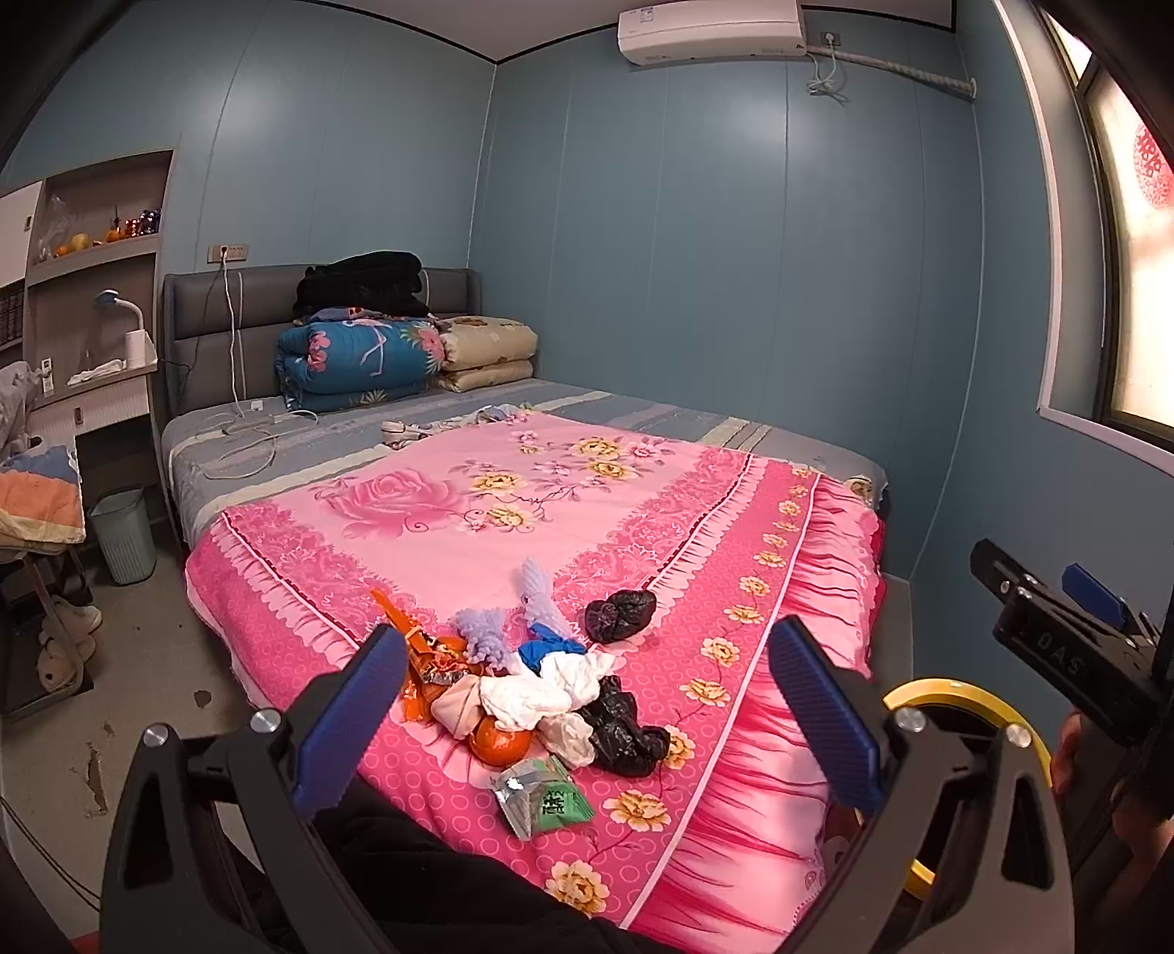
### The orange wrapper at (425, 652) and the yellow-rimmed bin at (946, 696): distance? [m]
0.552 m

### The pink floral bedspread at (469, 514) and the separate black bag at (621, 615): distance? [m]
0.418 m

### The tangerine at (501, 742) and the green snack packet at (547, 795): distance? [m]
0.066 m

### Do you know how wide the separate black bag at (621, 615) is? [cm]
5.8 cm

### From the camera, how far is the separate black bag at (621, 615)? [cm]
51.8 cm

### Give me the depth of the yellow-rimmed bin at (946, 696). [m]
0.336 m

